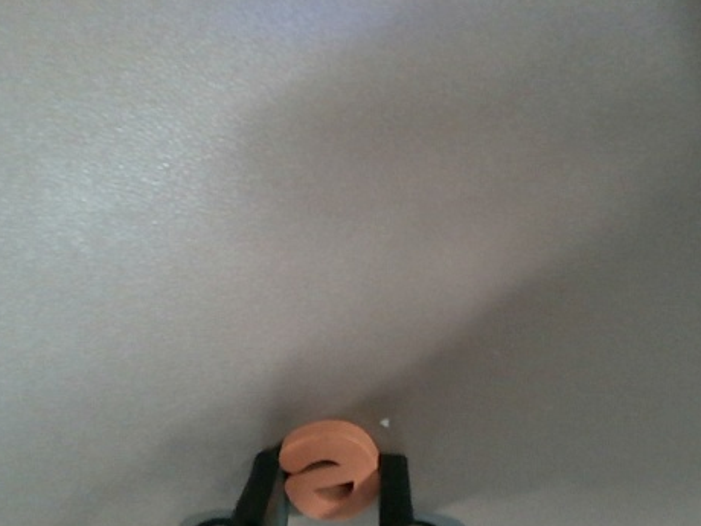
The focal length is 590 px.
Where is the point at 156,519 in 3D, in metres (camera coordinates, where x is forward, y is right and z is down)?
(0.164, -0.054, 0.071)

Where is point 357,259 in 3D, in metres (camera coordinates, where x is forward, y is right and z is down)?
(0.145, 0.002, -0.001)

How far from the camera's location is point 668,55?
131mm

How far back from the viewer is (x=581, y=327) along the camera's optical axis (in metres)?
0.15

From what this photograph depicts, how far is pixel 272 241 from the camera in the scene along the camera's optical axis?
145 mm

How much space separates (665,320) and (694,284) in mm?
11

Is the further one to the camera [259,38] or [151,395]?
[151,395]

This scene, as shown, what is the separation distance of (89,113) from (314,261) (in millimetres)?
63

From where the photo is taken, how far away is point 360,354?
5.91 inches

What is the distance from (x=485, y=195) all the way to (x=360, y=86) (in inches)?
1.53

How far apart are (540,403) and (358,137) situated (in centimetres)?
8.2

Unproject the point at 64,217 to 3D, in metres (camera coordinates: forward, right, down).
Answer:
(0.147, -0.070, -0.011)

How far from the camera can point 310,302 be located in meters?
0.15

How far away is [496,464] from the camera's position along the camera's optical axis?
0.15m

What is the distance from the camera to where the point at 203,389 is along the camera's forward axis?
15.5cm

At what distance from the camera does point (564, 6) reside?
0.427ft

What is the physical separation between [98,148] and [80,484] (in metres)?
0.09

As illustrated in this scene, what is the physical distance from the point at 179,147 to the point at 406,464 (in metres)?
0.10

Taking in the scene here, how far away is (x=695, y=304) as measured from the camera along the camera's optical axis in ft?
0.47
